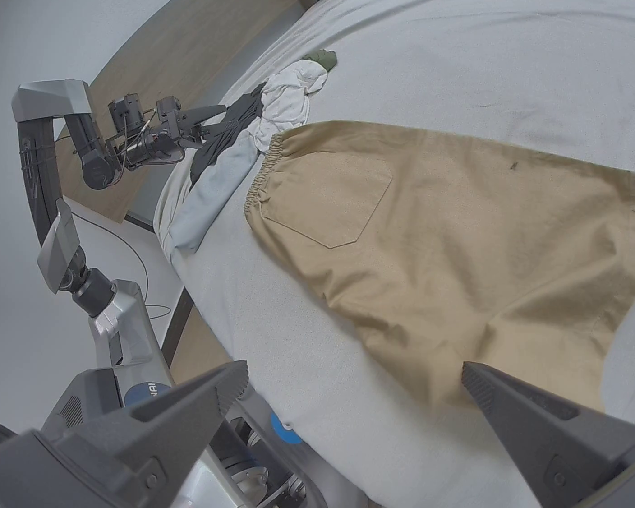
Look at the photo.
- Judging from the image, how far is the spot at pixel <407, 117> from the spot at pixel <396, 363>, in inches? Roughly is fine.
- I'd say 12 inches.
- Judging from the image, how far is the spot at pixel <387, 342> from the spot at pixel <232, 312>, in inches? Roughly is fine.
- I'd say 10 inches.
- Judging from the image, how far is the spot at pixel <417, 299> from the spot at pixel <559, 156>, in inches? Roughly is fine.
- I'd say 8 inches.
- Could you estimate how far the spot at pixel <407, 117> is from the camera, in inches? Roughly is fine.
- Its depth is about 11 inches.
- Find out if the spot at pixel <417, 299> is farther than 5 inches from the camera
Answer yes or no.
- yes
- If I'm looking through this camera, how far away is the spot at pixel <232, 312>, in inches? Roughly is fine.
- The camera is 14 inches from the spot at pixel <232, 312>.
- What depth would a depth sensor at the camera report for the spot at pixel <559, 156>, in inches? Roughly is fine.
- The spot at pixel <559, 156> sits about 5 inches away.
